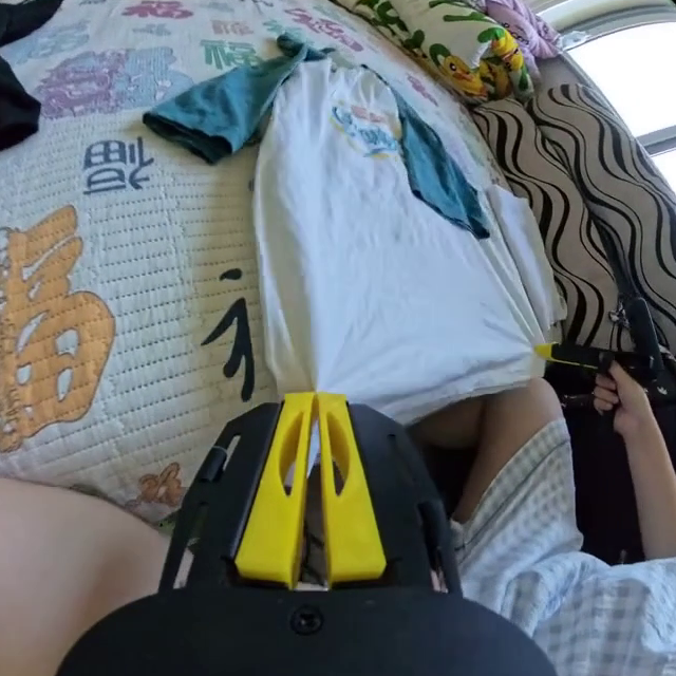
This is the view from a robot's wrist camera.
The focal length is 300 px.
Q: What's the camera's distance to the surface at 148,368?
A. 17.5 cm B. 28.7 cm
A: A
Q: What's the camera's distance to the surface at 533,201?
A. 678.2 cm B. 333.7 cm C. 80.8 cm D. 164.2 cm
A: C
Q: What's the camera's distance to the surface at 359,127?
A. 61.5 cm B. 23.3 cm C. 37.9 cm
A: C
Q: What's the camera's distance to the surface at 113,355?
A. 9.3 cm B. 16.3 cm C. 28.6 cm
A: B
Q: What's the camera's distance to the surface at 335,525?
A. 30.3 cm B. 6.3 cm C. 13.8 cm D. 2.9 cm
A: B
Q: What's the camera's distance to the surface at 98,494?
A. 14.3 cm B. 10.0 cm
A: A
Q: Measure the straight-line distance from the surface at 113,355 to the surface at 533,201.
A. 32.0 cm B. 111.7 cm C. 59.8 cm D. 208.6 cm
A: B
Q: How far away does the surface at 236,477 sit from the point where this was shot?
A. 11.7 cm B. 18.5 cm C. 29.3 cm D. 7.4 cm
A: D
